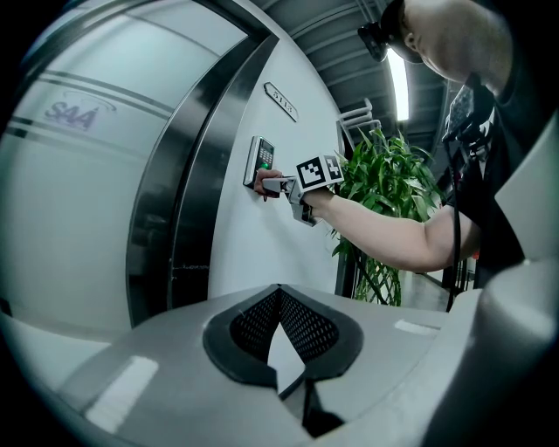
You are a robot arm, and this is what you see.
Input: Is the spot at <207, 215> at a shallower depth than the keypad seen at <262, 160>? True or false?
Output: True
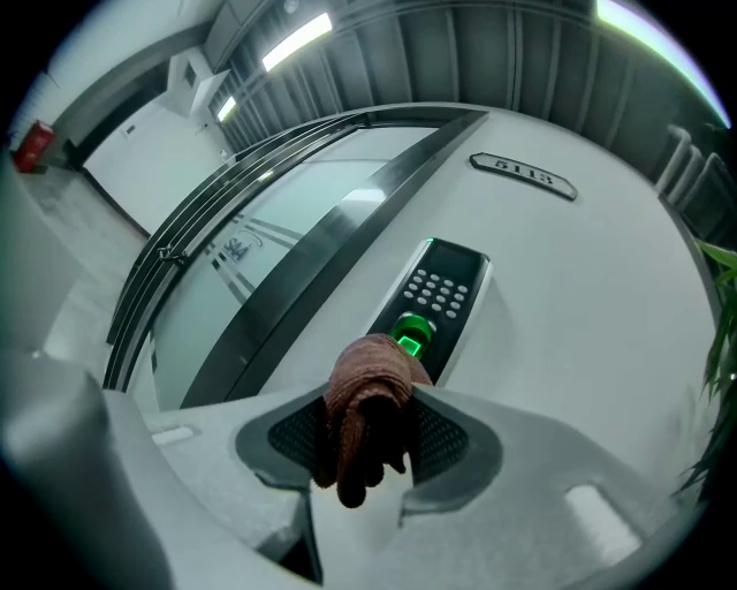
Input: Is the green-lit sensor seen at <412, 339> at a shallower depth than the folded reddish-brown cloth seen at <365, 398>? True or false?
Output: False
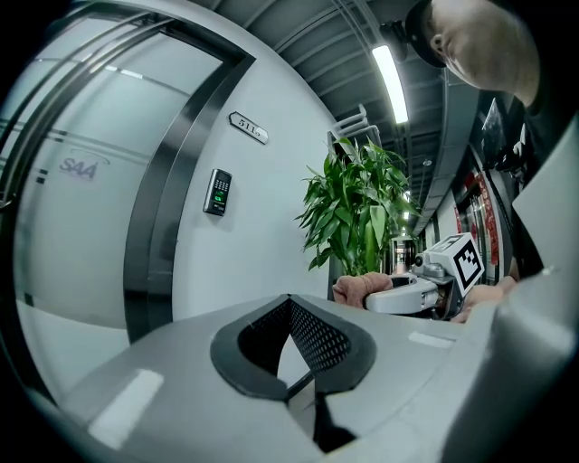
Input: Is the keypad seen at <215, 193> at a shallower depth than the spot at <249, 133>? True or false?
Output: True
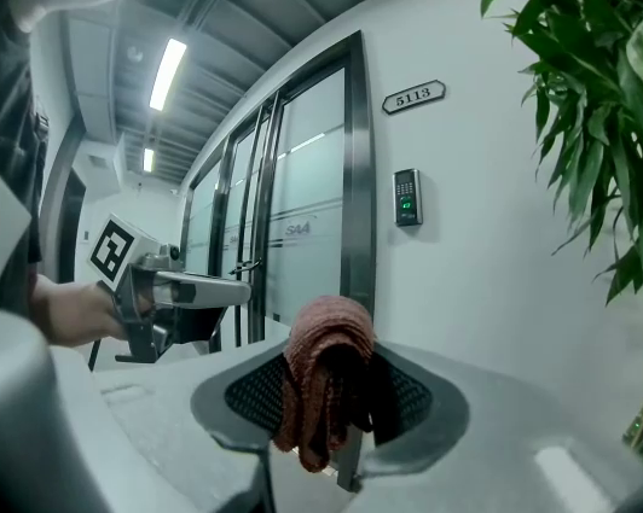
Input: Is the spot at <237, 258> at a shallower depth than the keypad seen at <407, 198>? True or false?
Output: False
